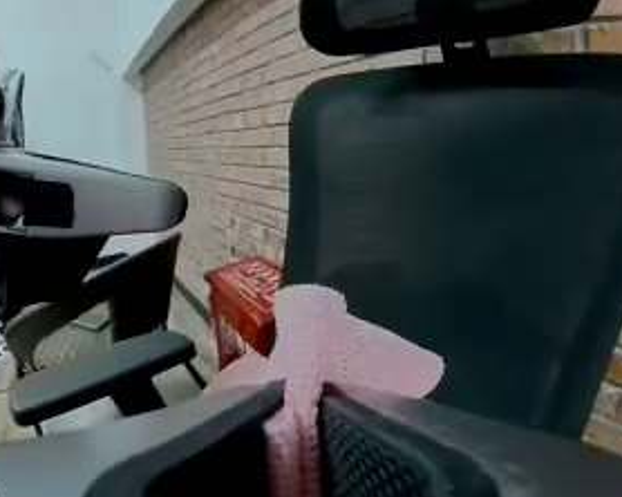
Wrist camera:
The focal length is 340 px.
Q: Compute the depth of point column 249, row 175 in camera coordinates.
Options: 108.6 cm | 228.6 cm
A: 108.6 cm
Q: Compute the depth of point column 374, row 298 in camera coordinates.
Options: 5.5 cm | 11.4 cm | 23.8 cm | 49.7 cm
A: 49.7 cm
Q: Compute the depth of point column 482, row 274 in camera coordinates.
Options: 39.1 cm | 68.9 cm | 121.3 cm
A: 39.1 cm
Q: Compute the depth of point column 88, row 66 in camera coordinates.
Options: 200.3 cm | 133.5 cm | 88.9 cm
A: 200.3 cm
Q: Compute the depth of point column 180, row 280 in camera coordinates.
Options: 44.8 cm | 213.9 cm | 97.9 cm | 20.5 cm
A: 213.9 cm
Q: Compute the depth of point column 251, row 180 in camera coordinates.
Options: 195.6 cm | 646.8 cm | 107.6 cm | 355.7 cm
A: 107.6 cm
